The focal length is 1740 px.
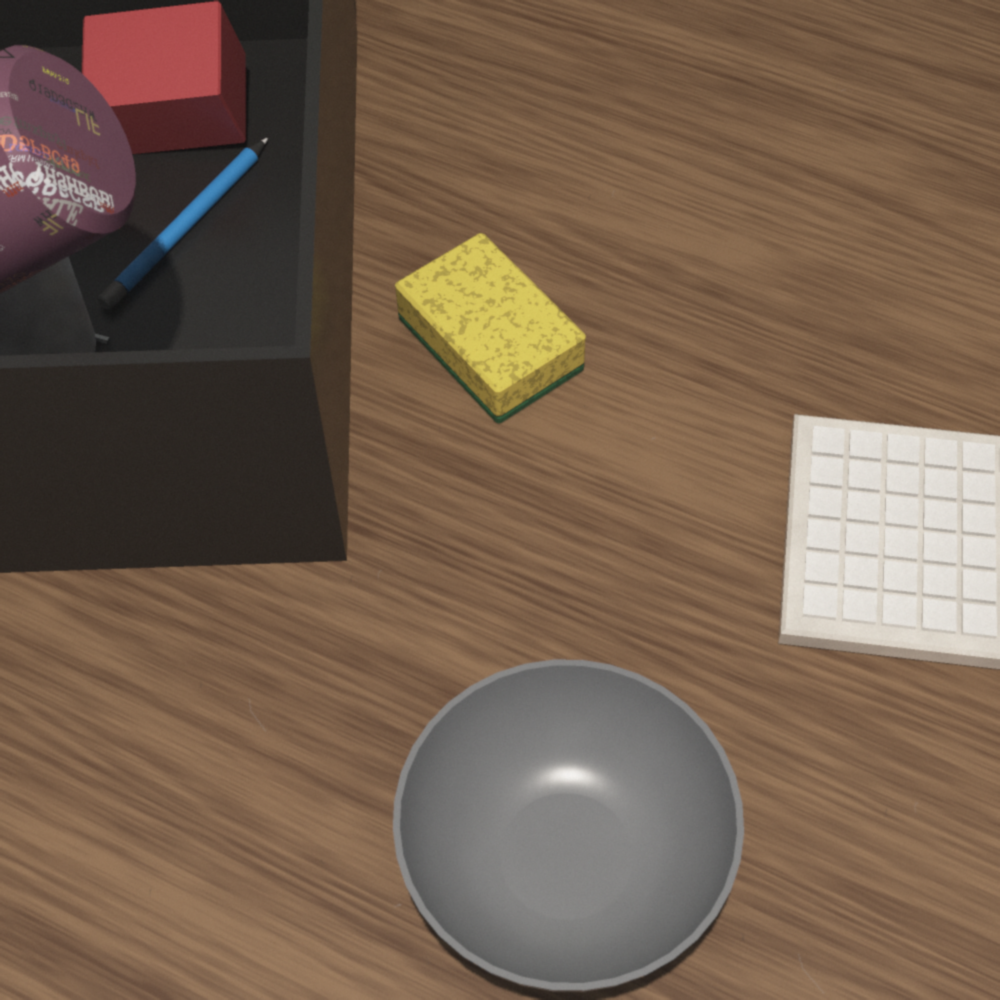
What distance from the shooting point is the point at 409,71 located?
1.061 m

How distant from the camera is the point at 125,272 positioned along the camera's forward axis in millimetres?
963

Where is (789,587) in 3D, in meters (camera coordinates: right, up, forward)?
(0.141, -0.043, 0.848)

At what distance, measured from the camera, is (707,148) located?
3.354ft

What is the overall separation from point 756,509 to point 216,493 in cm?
27.4

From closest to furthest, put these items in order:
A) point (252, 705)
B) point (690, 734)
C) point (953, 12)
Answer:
point (690, 734), point (252, 705), point (953, 12)

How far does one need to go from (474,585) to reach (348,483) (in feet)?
0.295

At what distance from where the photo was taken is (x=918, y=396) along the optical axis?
3.032 ft

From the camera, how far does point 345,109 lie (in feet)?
3.168

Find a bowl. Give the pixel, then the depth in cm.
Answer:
[568,825], 79.4 cm

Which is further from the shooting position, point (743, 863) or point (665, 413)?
point (665, 413)

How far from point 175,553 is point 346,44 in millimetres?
320

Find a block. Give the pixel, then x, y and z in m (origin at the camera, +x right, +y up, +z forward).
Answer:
(169,75), at (-0.185, 0.237, 0.970)

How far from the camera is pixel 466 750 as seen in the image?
2.600ft

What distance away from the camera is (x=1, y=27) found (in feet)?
3.472

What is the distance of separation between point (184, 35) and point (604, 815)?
0.498 metres

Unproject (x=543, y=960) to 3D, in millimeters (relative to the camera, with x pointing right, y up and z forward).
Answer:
(19, -199, 750)

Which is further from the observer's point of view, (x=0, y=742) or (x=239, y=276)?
(x=239, y=276)

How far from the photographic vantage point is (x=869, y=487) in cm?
87.4
